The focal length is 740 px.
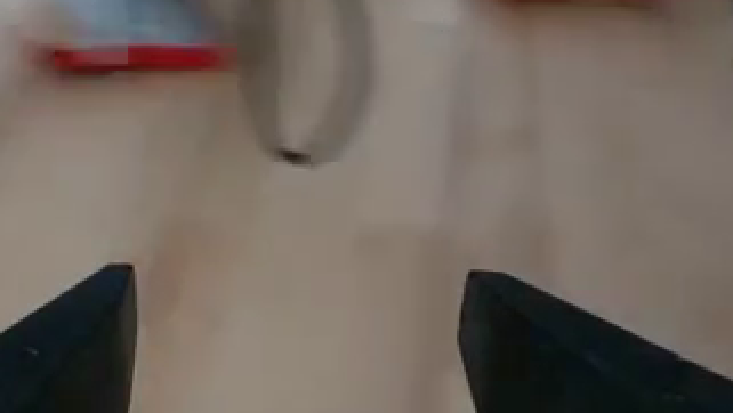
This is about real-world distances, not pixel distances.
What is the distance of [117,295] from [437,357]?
0.268 m

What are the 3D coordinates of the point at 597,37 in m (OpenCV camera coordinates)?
(0.167, -0.125, 0.574)

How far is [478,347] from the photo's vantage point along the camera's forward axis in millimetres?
104

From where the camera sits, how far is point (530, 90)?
0.513 m

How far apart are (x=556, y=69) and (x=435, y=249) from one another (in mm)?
207

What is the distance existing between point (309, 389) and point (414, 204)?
135 millimetres

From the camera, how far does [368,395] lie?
1.068 ft

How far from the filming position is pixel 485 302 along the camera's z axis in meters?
0.102

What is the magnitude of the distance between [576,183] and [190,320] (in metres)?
0.238

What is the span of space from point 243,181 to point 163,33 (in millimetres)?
123

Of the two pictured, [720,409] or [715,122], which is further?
[715,122]

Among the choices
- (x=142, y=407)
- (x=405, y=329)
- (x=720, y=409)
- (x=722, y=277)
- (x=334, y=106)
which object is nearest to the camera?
(x=720, y=409)

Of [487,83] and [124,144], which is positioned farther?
[487,83]

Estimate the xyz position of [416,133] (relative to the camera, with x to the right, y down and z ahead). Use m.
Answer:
(0.029, -0.045, 0.466)

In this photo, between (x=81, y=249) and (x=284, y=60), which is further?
(x=284, y=60)

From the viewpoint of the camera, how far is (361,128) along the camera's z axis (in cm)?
46.1

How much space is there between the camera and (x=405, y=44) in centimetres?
53.9

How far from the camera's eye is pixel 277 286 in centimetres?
36.1

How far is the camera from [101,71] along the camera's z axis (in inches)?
18.63

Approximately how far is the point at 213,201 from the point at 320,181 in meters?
0.063

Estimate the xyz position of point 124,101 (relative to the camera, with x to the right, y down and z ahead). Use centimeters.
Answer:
(-15.5, -6.7, 45.4)

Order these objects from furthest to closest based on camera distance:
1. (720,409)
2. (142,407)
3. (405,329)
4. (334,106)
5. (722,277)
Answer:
(334,106), (722,277), (405,329), (142,407), (720,409)

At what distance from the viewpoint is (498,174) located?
0.445 metres
